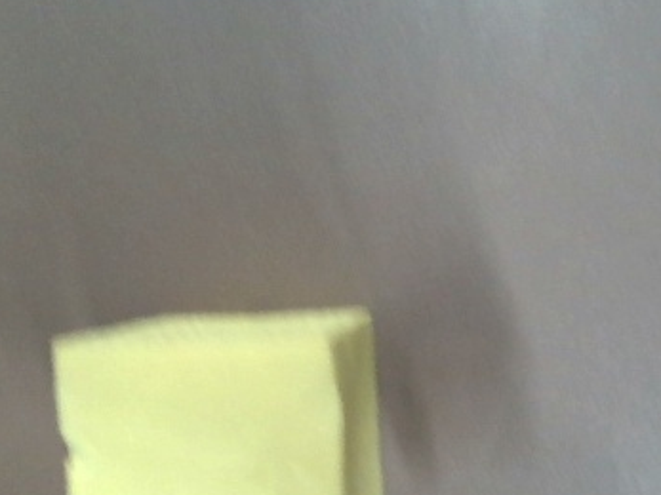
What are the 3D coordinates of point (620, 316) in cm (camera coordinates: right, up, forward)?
(7.2, -1.8, 18.5)

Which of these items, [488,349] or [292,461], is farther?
[488,349]

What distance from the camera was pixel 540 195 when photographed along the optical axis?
0.188 metres

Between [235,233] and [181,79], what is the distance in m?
0.044

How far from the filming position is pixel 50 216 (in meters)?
0.212

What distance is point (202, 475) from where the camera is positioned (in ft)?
0.459

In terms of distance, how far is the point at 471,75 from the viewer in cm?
19.1

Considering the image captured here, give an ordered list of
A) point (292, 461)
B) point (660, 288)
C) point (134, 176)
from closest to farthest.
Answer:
point (292, 461), point (660, 288), point (134, 176)

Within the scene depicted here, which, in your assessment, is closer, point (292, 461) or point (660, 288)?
point (292, 461)

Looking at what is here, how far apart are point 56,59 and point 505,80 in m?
0.123

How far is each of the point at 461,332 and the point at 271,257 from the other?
5.4cm

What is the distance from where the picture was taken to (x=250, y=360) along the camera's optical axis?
0.455 feet

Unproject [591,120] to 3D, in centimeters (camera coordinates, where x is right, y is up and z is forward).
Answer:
(6.4, 3.1, 18.7)

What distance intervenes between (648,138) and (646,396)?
0.209ft

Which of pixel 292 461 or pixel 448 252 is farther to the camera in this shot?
pixel 448 252

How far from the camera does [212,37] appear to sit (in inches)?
8.00

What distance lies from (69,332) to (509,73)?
0.458 ft

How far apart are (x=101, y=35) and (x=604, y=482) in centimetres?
18.0

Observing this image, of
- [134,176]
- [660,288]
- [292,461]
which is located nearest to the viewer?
[292,461]

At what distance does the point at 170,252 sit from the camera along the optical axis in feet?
0.673

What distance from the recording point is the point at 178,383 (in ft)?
0.462

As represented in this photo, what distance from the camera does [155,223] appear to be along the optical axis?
206mm

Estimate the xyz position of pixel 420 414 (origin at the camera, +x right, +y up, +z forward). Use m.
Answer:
(0.024, -0.044, 0.193)
